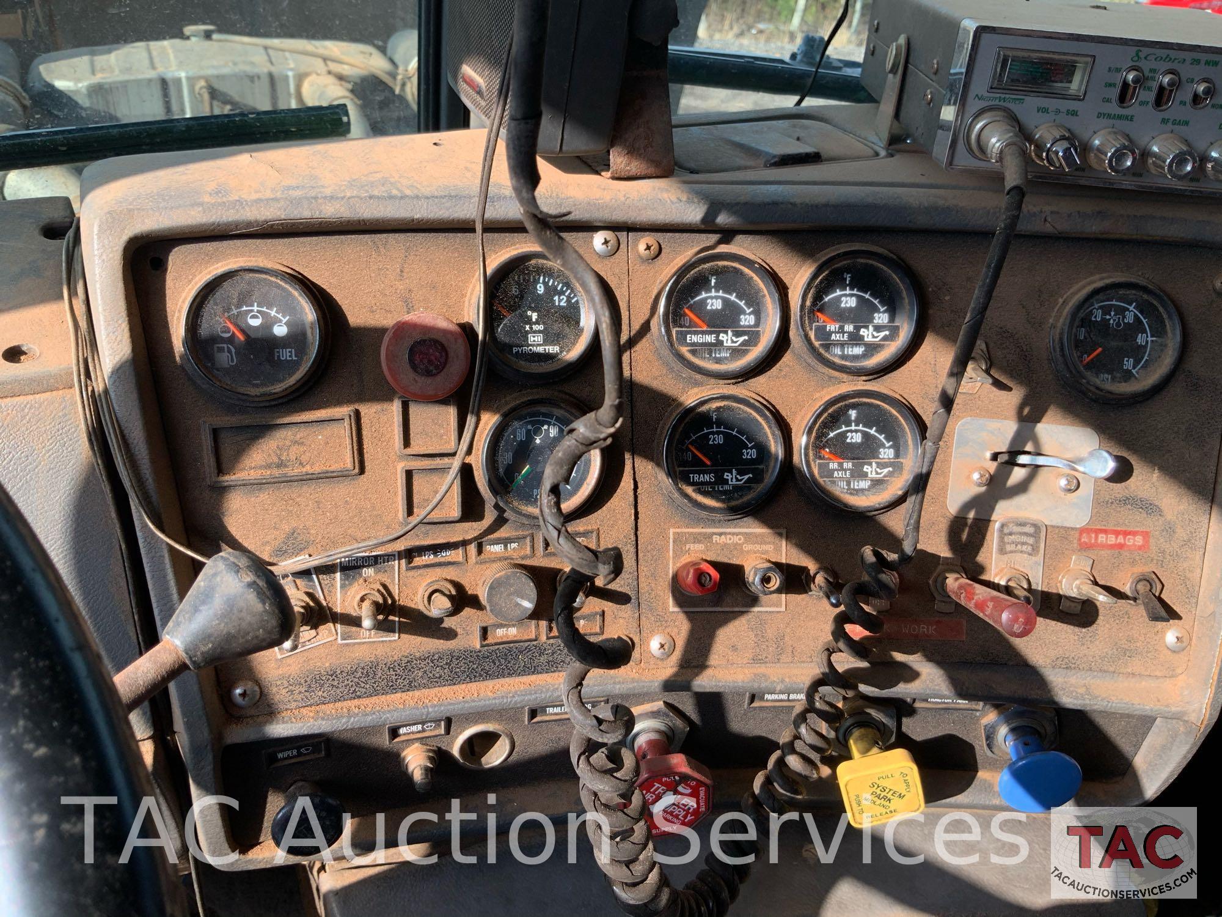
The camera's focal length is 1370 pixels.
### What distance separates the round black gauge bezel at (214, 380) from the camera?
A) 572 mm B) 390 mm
A)

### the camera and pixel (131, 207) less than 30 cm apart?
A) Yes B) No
B)

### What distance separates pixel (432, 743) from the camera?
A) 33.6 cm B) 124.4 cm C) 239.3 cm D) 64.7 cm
D)

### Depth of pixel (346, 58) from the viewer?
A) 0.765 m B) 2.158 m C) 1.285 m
A)

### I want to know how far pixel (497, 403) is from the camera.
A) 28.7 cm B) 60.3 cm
B)

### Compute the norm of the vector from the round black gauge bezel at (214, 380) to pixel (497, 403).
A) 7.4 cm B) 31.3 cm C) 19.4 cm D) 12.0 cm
D)

